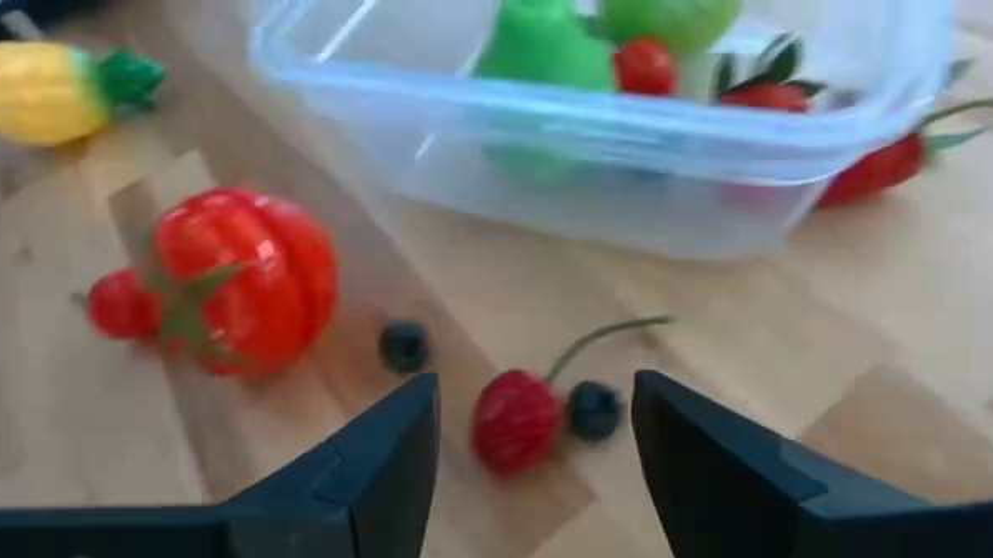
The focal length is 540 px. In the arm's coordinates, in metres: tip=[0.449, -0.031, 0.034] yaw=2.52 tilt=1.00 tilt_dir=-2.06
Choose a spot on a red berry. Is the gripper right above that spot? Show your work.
Red berry: pixel (517, 408)
Spot straight below the gripper: (561, 459)
Gap right in the image: about -0.009 m
Gap up in the image: about 0.009 m
Image right, in the arm's axes = (cos(yaw), sin(yaw)) = (cos(2.52), sin(2.52)) = (-0.813, 0.582)
Image up, in the arm's axes = (-sin(yaw), cos(yaw)) = (-0.582, -0.813)
Move = gap right * image right + gap up * image up = -0.009 * (-0.813, 0.582) + 0.009 * (-0.582, -0.813) = (0.002, -0.013) m
Target = tip + move = (0.449, -0.031) + (0.002, -0.013) = (0.451, -0.044) m
Length of the move = sqrt(0.002^2 + (-0.013)^2) = 0.013 m
Lined up (within 0.02 m)? 0.013 < 0.02, so yes
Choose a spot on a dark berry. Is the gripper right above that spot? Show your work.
Dark berry: pixel (593, 402)
Spot straight below the gripper: (561, 459)
Gap right in the image: about 0.009 m
Gap up in the image: about 0.013 m
Image right, in the arm's axes = (cos(yaw), sin(yaw)) = (cos(2.52), sin(2.52)) = (-0.813, 0.582)
Image up, in the arm's axes = (-sin(yaw), cos(yaw)) = (-0.582, -0.813)
Move = gap right * image right + gap up * image up = 0.009 * (-0.813, 0.582) + 0.013 * (-0.582, -0.813) = (-0.015, -0.005) m
Target = tip + move = (0.449, -0.031) + (-0.015, -0.005) = (0.434, -0.036) m
Length of the move = sqrt((-0.015)^2 + (-0.005)^2) = 0.016 m
Lined up (within 0.02 m)? 0.016 < 0.02, so yes
